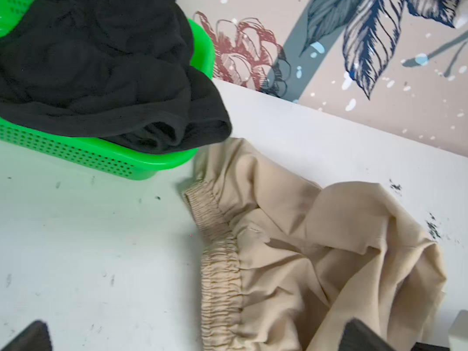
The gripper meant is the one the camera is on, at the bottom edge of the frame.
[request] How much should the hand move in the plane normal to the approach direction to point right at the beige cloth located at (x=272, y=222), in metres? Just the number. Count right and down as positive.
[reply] (+0.102, +0.135)
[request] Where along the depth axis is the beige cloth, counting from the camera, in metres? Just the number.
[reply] 0.367
